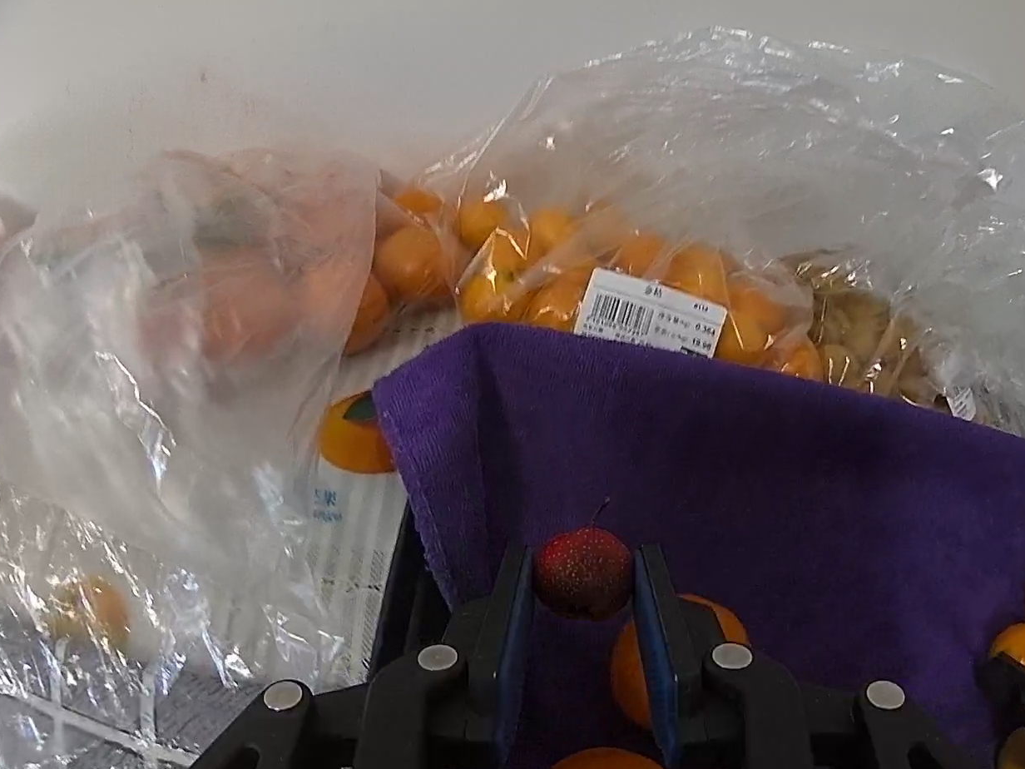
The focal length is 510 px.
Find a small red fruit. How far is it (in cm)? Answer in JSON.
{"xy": [582, 571], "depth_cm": 11.4}
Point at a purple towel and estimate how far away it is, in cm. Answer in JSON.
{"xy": [873, 537], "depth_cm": 18.4}
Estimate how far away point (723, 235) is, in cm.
22.0
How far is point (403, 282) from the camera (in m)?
0.21
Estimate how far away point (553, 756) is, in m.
0.12
